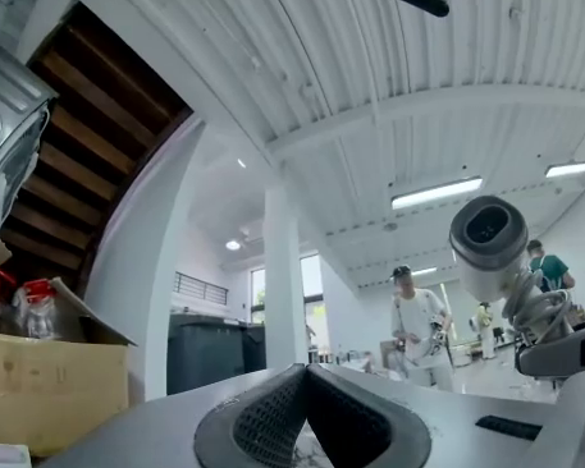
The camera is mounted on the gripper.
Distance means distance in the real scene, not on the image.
d(the point at (x=440, y=161), the point at (x=325, y=256))	7.3 feet
Euclidean the point at (x=264, y=127)–the point at (x=402, y=154)	4.8 feet
the point at (x=402, y=154) depth from viewpoint	6.4 feet
the point at (x=144, y=179) vs the point at (x=196, y=102) nearer camera	the point at (x=196, y=102)
measured depth of the point at (x=440, y=161)	6.5 feet
camera range to the point at (x=325, y=256)	11.0 feet
the point at (x=264, y=127) depth	5.7 feet
point-to-point distance the point at (x=307, y=92)–the point at (x=144, y=179)	5.5 feet
